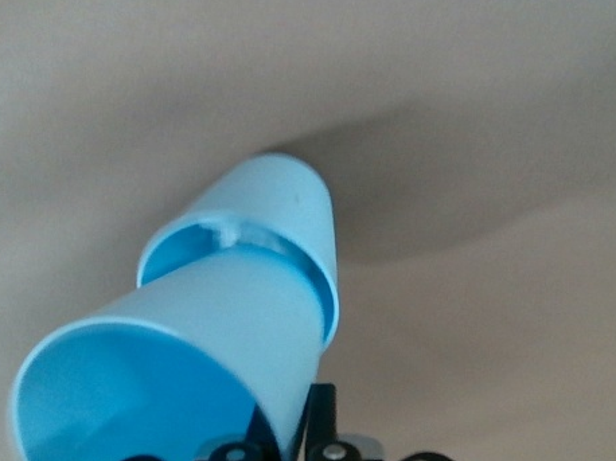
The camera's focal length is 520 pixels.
- Estimate depth: the surface at x=131, y=235.
- 28.5 cm
- Depth of the surface at x=301, y=381 from the viewer?
- 14.8 cm
- Measure the surface at x=301, y=381 to the surface at x=353, y=82, straight line.
- 14.0 cm
- Is the surface at x=226, y=156 more distant from the camera than 15 cm? Answer yes or no.
- yes
- the camera and the surface at x=135, y=176 less than 13 cm apart? Answer yes or no.
- no
- What's the camera depth reading for the surface at x=258, y=160?
- 24.3 cm
- How far back is the surface at x=125, y=215 relative to the surface at x=353, y=82, as seen by the camera?
- 4.8 cm
